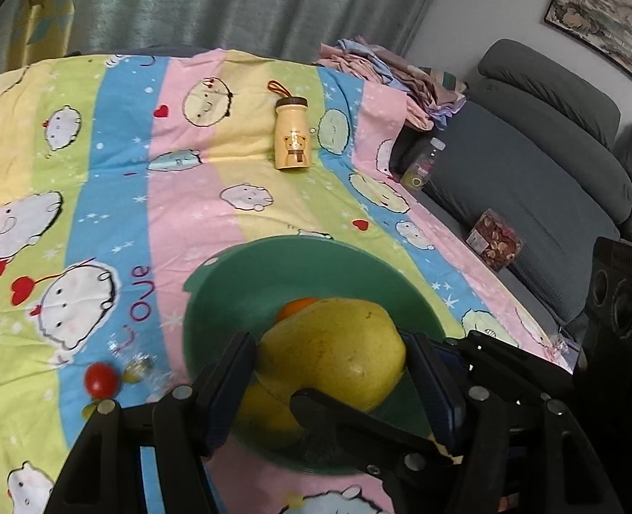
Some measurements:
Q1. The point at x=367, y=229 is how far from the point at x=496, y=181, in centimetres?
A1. ~44.1 centimetres.

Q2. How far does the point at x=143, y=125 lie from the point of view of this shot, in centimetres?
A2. ~37.9 centimetres.

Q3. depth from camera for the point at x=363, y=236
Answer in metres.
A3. ~0.438 metres.

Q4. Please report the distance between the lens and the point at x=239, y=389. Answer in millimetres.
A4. ~91 millimetres.

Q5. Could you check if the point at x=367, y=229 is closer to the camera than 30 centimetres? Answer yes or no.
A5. No.

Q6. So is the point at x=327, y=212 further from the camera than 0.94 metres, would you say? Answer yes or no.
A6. No.

